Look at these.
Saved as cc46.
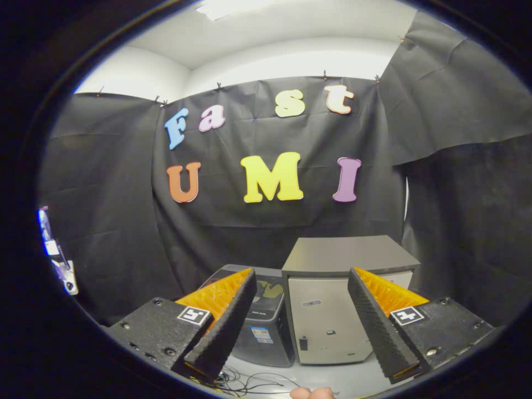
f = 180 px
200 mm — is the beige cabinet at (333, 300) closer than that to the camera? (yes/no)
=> No
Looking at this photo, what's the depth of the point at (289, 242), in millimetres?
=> 1053
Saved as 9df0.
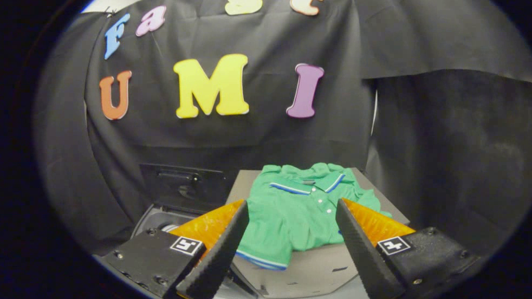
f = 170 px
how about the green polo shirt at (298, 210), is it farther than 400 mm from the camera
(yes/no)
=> No
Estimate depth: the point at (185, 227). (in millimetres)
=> 95
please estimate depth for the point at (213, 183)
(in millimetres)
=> 543
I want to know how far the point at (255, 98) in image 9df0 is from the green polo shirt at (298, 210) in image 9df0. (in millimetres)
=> 616
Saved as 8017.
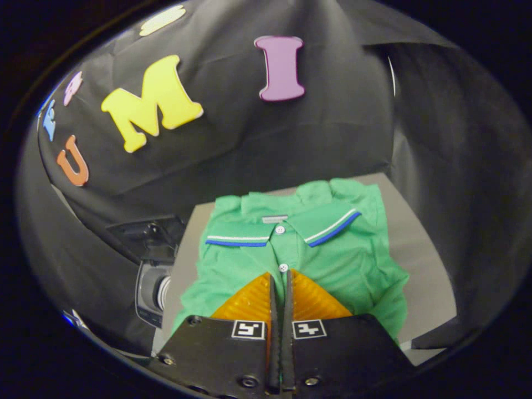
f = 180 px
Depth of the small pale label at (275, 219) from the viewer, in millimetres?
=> 207
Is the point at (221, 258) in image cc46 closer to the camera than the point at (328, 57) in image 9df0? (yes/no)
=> No
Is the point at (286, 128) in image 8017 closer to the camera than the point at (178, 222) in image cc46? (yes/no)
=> Yes
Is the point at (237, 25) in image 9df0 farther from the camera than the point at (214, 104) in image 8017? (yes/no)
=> Yes
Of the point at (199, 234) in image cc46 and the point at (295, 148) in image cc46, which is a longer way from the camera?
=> point at (199, 234) in image cc46
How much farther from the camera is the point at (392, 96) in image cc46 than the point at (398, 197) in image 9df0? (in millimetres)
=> 110
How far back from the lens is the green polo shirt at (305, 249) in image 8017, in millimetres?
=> 166
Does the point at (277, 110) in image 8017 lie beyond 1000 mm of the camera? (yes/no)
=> No
